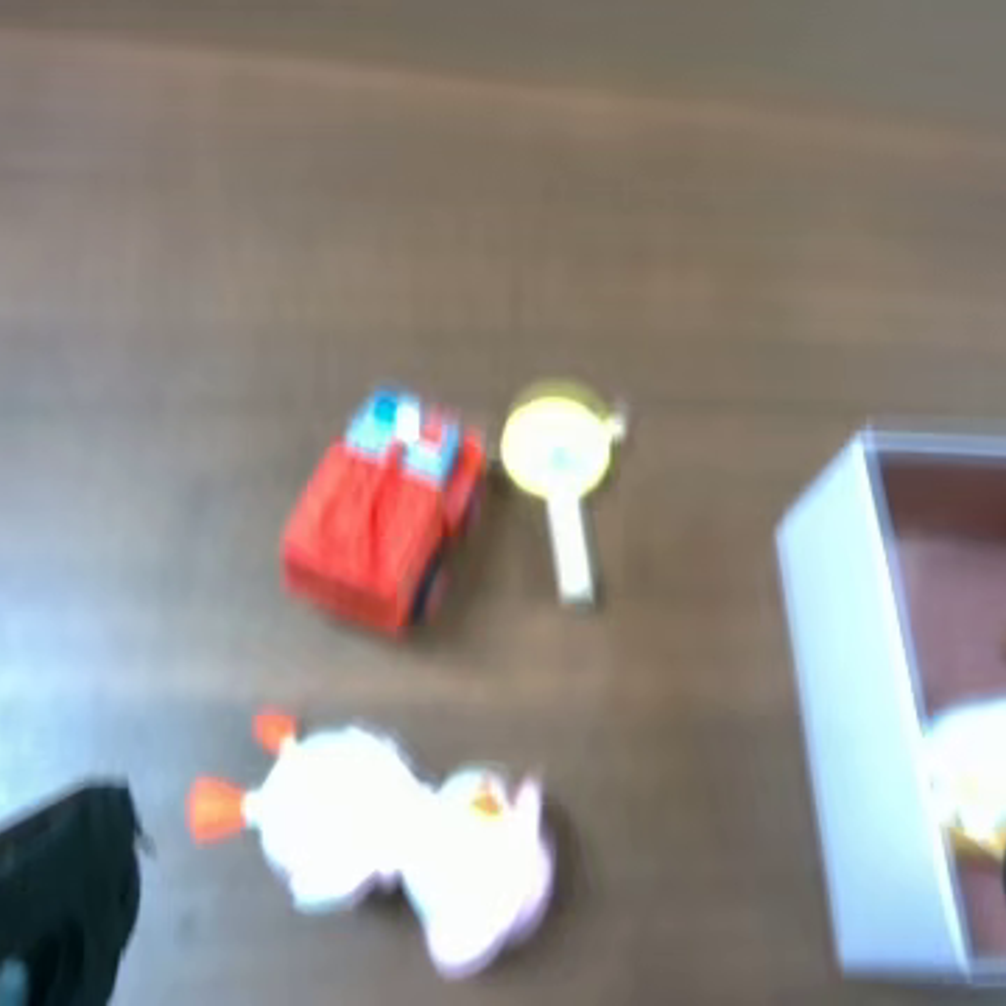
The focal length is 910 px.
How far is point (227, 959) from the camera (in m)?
0.323
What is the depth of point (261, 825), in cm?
31.8
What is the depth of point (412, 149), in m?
0.503
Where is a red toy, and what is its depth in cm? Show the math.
Position in the image: (387, 507)
Endpoints: (335, 614), (438, 409)
Apparent size = sqrt((438 - 335)^2 + (614 - 409)^2) = 229 px
True size: about 9.0 cm
Depth = focal length * true size / apparent size = 910 * 9.0 / 229 = 35.8 cm
